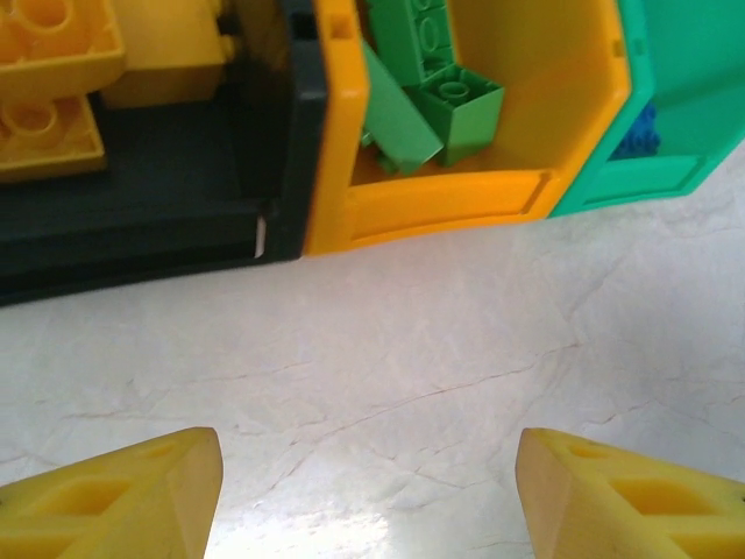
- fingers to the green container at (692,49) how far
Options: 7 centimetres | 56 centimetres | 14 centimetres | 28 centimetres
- 28 centimetres
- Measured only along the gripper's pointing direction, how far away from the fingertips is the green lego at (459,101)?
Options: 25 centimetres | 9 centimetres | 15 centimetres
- 15 centimetres
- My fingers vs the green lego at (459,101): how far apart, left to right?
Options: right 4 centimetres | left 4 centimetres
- right 4 centimetres
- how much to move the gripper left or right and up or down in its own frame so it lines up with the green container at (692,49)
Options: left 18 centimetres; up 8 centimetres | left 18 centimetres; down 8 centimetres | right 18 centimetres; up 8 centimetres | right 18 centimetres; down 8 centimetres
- right 18 centimetres; up 8 centimetres
